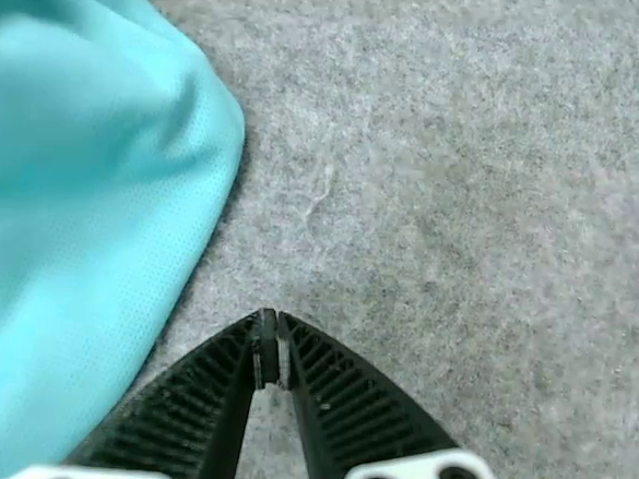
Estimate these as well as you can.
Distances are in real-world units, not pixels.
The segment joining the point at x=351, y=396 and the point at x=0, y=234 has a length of 11.7 centimeters.
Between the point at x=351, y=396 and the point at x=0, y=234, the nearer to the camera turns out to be the point at x=351, y=396.
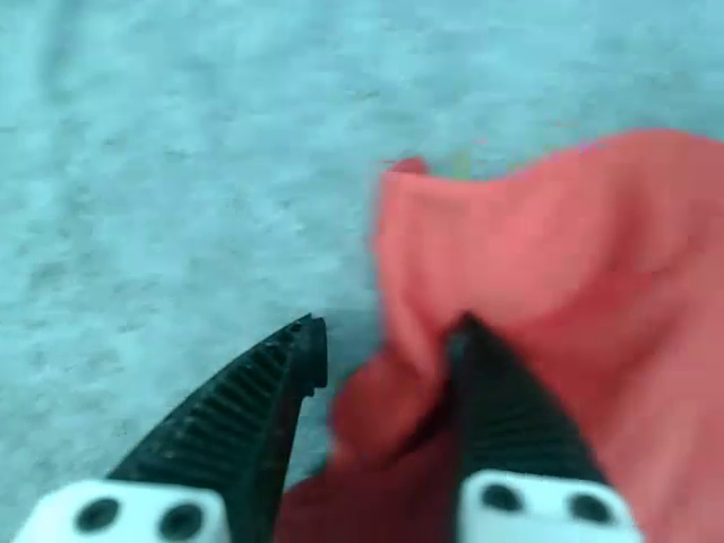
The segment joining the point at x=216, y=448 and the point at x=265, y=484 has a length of 1.1 centimeters.
